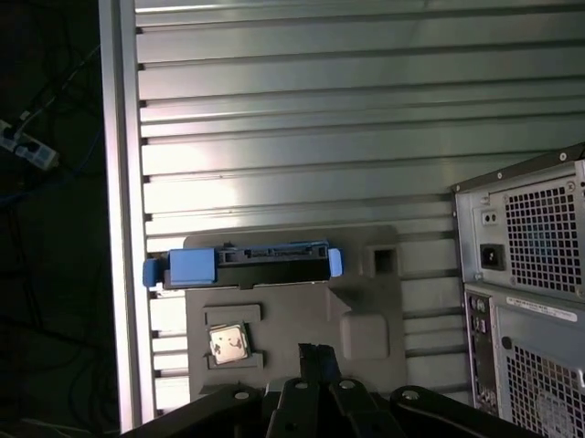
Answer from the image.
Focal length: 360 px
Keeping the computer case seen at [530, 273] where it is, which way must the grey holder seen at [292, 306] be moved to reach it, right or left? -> right
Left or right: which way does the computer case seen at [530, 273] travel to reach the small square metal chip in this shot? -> left
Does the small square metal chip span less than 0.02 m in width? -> no
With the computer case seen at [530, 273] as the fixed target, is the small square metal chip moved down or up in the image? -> up
